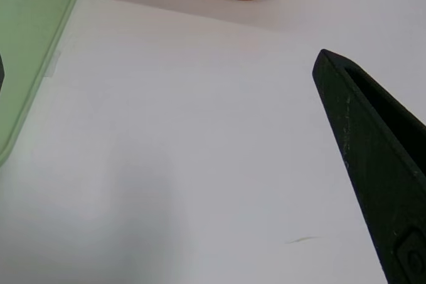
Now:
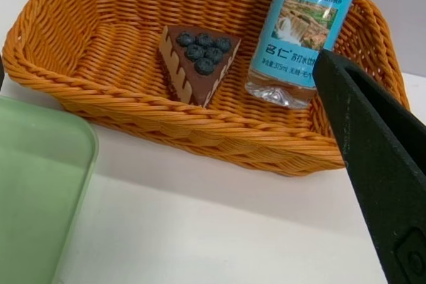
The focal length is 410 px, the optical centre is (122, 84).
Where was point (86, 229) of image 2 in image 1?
[77, 24]
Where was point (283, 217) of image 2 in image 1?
[235, 23]
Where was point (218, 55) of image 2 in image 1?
out of view
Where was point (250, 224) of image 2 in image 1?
[208, 25]
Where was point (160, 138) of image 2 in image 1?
out of view
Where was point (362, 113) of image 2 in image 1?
on the gripper
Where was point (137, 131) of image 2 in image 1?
out of view
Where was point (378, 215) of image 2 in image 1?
on the gripper
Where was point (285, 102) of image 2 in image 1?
out of view
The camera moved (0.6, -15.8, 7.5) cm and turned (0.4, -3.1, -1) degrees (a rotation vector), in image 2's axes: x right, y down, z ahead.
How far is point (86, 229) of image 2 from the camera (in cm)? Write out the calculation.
Same point in image 1: (77, 24)
Lens distortion: small
With the camera's turn undone = (77, 24) rotated by (-0.4, 3.1, 1) degrees = (100, 27)
Shift in y = 27 - 229 = -202 px
Pixels from centre = 27 - 84 = -57 px
Depth = (focal length × move down - pixels from centre × move ahead) / shift = (410 × (-15.8) - (-57) × 7.5) / (-202) = (-6478 - (-427.5)) / (-202) = -6050.5 / (-202) = 30.0 cm
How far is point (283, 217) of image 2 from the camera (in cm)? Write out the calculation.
Same point in image 1: (235, 23)
Lens distortion: small
With the camera's turn undone = (235, 23) rotated by (-0.4, 3.1, 1) degrees = (260, 27)
Shift in y = 27 - 217 = -190 px
Pixels from centre = 27 - 84 = -57 px
Depth = (focal length × move down - pixels from centre × move ahead) / shift = (410 × (-15.8) - (-57) × 7.5) / (-190) = (-6478 - (-427.5)) / (-190) = -6050.5 / (-190) = 31.8 cm
